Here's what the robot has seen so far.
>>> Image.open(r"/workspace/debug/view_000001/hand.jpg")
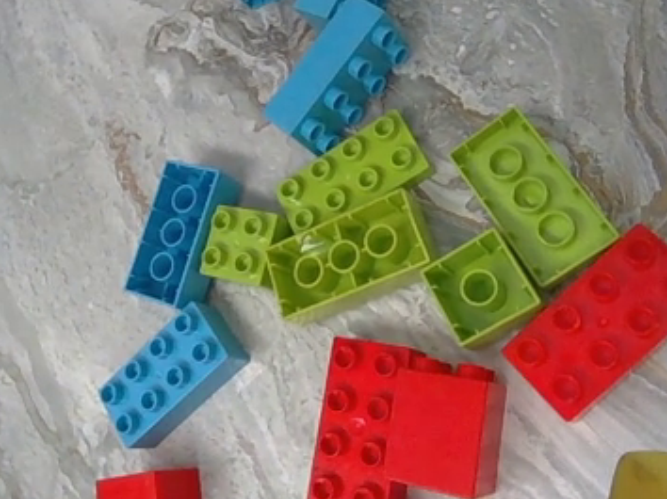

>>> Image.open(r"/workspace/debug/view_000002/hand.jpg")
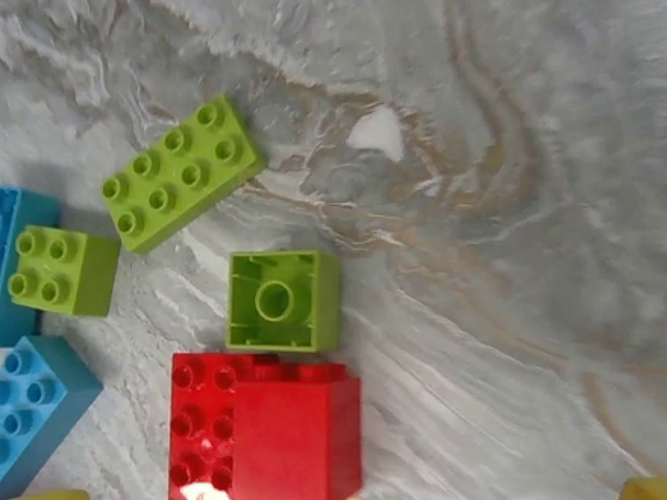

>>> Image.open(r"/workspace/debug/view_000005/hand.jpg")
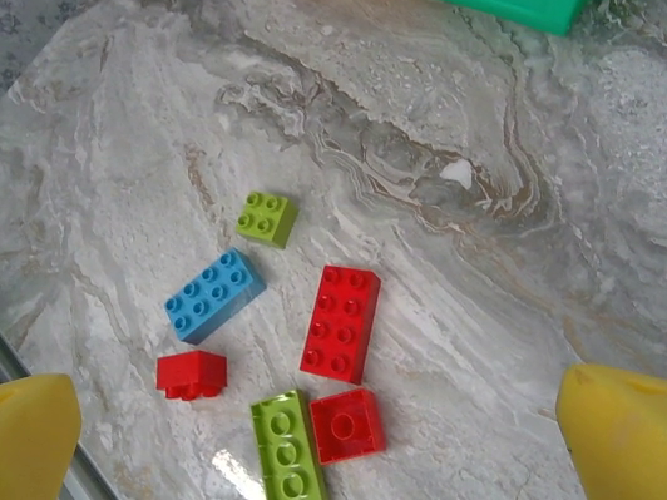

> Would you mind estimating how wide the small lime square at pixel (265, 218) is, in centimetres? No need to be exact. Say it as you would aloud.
Four centimetres
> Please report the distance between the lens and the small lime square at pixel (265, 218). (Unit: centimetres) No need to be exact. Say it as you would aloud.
Thirty-three centimetres
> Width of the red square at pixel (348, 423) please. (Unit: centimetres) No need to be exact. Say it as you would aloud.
Four centimetres
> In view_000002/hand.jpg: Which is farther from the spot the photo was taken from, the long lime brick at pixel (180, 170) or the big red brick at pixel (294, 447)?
The long lime brick
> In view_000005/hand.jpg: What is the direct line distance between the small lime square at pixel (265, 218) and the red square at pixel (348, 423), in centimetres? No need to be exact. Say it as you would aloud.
Fourteen centimetres
